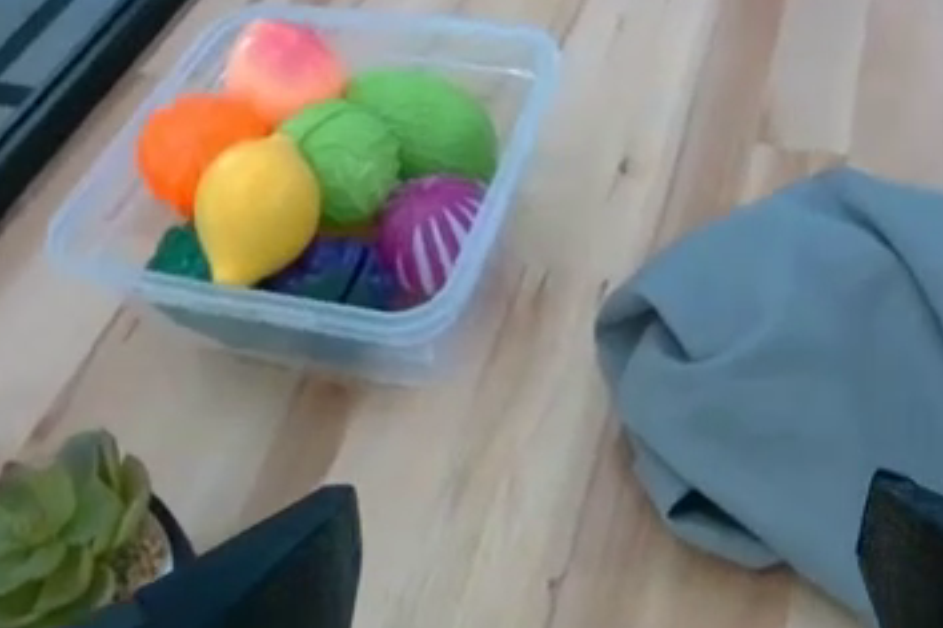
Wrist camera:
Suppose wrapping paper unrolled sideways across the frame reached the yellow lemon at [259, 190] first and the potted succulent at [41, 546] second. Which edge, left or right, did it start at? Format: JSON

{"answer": "right"}

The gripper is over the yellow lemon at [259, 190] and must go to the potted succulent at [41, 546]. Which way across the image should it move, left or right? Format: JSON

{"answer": "left"}

